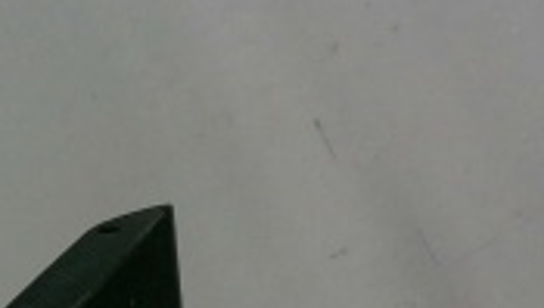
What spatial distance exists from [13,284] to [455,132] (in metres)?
0.162

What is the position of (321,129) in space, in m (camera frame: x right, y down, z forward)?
(0.018, -0.008, 0.235)

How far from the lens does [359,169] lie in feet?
0.757

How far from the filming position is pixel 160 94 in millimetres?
246

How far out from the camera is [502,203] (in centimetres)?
22.1

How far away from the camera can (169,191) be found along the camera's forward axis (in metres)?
0.241

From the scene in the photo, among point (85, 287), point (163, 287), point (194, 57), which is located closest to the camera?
point (85, 287)

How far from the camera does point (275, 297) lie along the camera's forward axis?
23.0 cm

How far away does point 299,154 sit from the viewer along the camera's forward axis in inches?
9.25

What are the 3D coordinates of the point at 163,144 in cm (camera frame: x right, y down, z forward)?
(-3.7, -0.3, 24.3)

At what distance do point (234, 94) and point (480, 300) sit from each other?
110 mm

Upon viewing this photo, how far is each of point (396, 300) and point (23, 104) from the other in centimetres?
14.8

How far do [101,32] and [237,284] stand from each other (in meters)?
0.102

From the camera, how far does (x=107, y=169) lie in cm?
24.6

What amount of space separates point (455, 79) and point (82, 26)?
0.133 meters

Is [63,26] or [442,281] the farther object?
[63,26]

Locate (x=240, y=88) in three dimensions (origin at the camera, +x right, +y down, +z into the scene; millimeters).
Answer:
(-10, -22, 241)

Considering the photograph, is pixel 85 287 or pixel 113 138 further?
pixel 113 138

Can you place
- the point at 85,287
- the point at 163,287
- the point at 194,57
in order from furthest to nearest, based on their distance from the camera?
1. the point at 194,57
2. the point at 163,287
3. the point at 85,287

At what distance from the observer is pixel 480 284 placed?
0.219m

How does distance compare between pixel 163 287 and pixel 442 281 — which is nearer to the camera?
pixel 163 287

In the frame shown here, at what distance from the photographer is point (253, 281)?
0.761 feet

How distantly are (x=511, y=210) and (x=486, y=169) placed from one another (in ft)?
0.053
